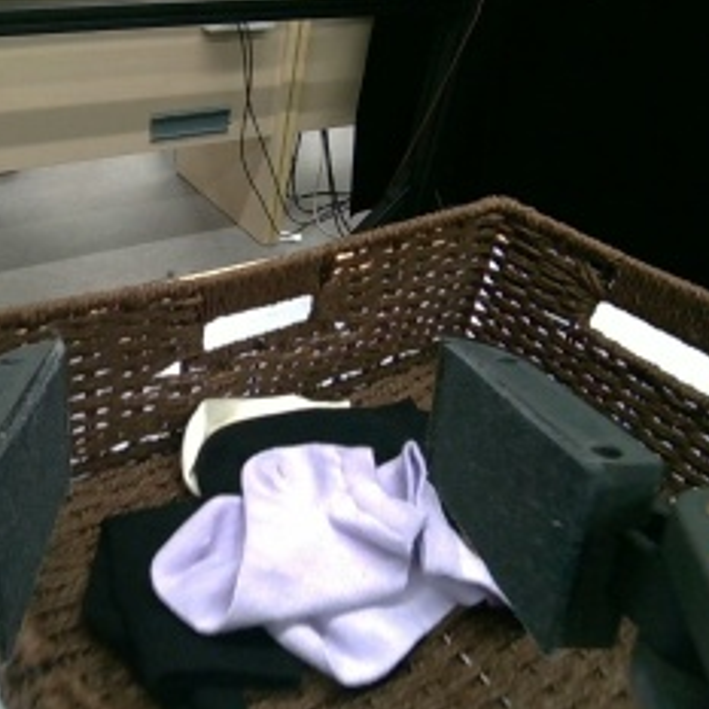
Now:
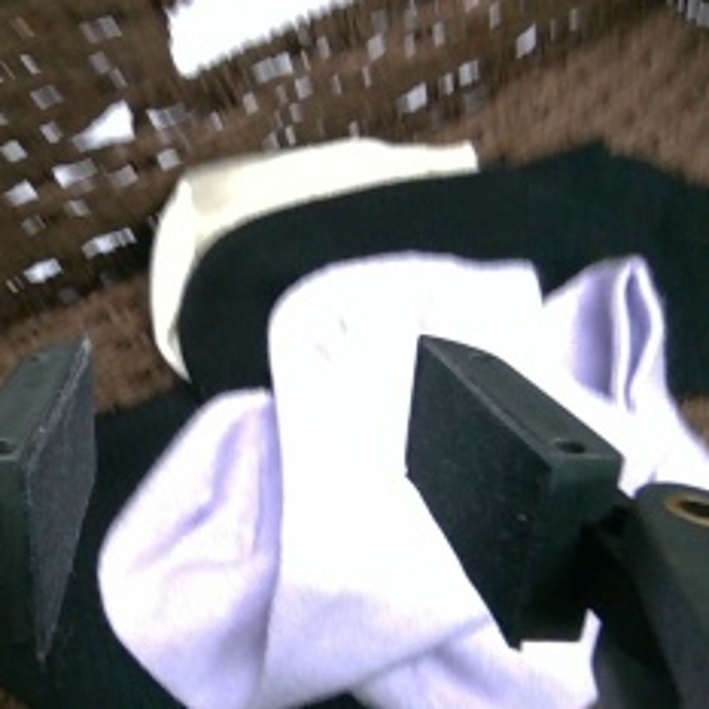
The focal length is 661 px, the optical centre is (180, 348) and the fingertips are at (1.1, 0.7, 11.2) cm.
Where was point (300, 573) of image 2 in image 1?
[251, 561]
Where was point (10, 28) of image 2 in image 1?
[142, 323]
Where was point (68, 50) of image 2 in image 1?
[161, 335]
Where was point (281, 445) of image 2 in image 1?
[246, 522]
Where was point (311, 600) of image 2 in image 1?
[255, 572]
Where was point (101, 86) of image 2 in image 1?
[172, 352]
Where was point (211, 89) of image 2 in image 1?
[219, 360]
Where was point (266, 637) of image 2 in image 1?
[233, 593]
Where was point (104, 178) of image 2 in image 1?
[164, 392]
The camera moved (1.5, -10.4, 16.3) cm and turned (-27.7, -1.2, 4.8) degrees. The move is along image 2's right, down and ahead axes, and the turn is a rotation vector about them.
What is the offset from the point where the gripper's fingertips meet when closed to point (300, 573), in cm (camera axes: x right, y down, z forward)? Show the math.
In image 1: (251, 561)
Lens distortion: small
Without the rotation = (251, 561) rotated by (27.7, 1.2, -4.8) degrees = (266, 227)
Shift in y = 227 - 573 = -346 px
Pixels from centre = 227 - 348 = -121 px
Depth = (focal length * move down - pixels from centre * move ahead) / shift = (661 * (-10.4) - (-121) * 16.3) / (-346) = (-6874.4 - (-1972.3)) / (-346) = -4902.1 / (-346) = 14.2 cm
Right of the camera = (x - centre x) * depth / focal length = (300 - 180) * 14.2 / 661 = 2.6 cm
Down from the camera = (y - centre y) * depth / focal length = (573 - 348) * 14.2 / 661 = 4.8 cm
From the fingertips = (right, down, depth) - fingertips = (2.6, 4.8, 14.2) - (1.1, 0.7, 11.2) = (1.5, 4.1, 3.0) cm
Is that point where the fingertips would close? no
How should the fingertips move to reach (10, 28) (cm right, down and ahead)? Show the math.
In image 1: (142, 323)
Lens distortion: small
Without the rotation = (142, 323) rotated by (27.7, 1.2, -4.8) degrees = (134, -27)
Shift in x = 134 - 10 = 124 px
Pixels from centre = 134 - 180 = -46 px
Depth = (focal length * move right - pixels from centre * move ahead) / shift = (661 * 1.5 - (-46) * 16.3) / 124 = (991.5 - (-749.8)) / 124 = 1741.3 / 124 = 14.0 cm
Right of the camera = (x - centre x) * depth / focal length = (10 - 180) * 14.0 / 661 = -3.6 cm
Down from the camera = (y - centre y) * depth / focal length = (28 - 348) * 14.0 / 661 = -6.8 cm
From the fingertips = (right, down, depth) - fingertips = (-3.6, -6.8, 14.0) - (1.1, 0.7, 11.2) = (-4.7, -7.5, 2.8) cm
Is that point where the fingertips would close? no
